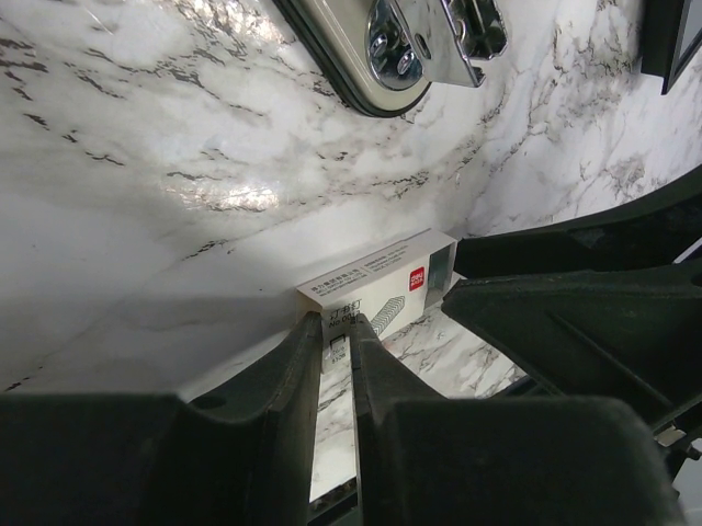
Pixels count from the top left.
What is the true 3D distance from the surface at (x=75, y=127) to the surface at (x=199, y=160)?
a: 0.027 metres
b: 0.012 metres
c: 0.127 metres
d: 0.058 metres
a
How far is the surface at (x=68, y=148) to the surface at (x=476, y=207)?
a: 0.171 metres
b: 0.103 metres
a
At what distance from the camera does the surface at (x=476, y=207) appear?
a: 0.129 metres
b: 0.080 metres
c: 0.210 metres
c
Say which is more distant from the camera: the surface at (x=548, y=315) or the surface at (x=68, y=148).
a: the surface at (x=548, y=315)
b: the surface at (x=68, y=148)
a
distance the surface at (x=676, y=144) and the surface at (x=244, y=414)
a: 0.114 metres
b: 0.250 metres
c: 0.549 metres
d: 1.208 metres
c
